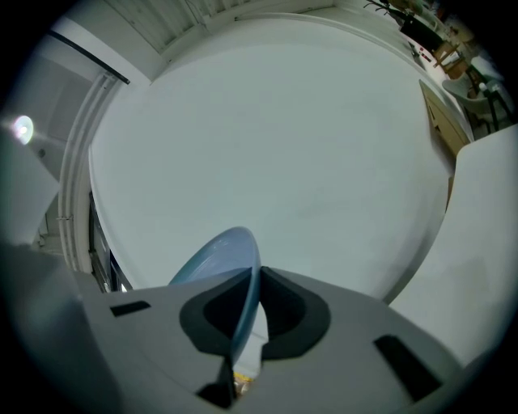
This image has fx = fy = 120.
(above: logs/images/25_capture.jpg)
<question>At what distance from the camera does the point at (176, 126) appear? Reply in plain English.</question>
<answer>Around 385 mm.</answer>
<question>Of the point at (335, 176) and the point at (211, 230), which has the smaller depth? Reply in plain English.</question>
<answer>The point at (335, 176) is nearer.</answer>
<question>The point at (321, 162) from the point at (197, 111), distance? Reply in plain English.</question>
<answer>Looks like 490 mm.</answer>
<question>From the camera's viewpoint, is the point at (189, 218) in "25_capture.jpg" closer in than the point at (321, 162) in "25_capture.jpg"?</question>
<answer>No.</answer>
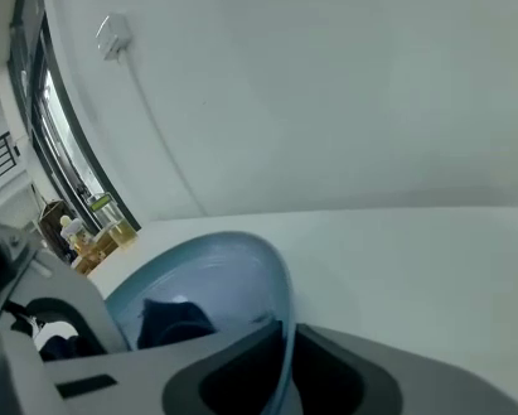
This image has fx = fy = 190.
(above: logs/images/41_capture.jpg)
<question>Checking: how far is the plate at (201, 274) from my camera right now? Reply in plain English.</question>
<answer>Looks like 188 mm.</answer>
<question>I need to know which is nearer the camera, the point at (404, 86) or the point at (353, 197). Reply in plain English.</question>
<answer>The point at (404, 86) is closest.</answer>
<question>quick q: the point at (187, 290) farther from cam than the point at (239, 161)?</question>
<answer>No.</answer>
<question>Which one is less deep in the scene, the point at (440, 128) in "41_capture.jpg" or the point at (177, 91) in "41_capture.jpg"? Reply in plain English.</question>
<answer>Pretty sure it's the point at (440, 128) in "41_capture.jpg".</answer>
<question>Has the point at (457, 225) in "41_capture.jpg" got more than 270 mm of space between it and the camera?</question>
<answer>No.</answer>
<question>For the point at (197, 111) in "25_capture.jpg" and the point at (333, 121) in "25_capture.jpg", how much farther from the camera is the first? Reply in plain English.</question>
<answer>Around 75 mm, I think.</answer>
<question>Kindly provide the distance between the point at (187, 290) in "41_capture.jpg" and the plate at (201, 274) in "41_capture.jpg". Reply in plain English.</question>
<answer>Approximately 24 mm.</answer>
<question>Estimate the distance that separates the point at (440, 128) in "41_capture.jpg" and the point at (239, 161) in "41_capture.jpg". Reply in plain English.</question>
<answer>About 340 mm apart.</answer>
